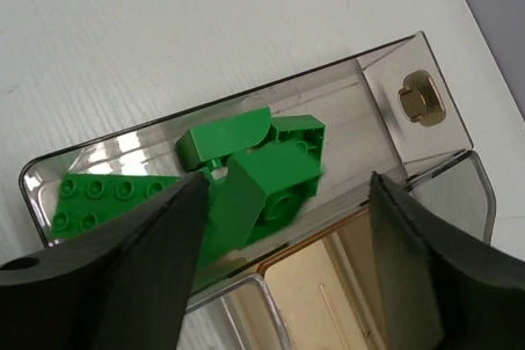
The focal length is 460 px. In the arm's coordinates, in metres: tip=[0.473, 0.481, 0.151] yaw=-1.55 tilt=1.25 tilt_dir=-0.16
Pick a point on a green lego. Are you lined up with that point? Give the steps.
Green lego: at (209, 144)
Spot straight below the gripper: (217, 214)
Offset right in the picture ≈ -0.003 m
Offset up in the picture ≈ 0.037 m
Picture right, in the arm's axes = (cos(yaw), sin(yaw)) = (cos(-1.55), sin(-1.55)) = (0.021, -1.000)
Picture up, in the arm's axes = (-sin(yaw), cos(yaw)) = (1.000, 0.021)
Move = offset right × picture right + offset up × picture up = -0.003 × (0.021, -1.000) + 0.037 × (1.000, 0.021) = (0.037, 0.004) m
Goal = tip + move = (0.473, 0.481) + (0.037, 0.004) = (0.510, 0.485) m
Length of the move = √(0.037² + 0.004²) = 0.037 m
Lined up (within 0.02 m)? 0.037 ≥ 0.02, so no
